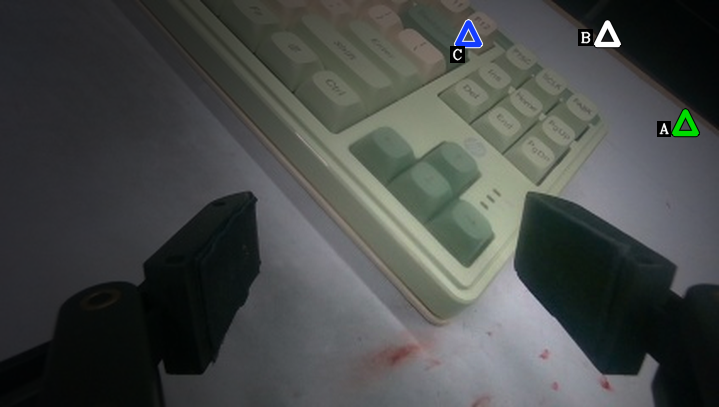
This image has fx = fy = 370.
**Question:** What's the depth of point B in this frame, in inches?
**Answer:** 52.5 inches.

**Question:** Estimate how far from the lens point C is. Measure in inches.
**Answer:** Roughly 7.4 inches.

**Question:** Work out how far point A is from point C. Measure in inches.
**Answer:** My estimate is 10.8 inches.

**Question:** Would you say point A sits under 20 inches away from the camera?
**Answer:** Yes.

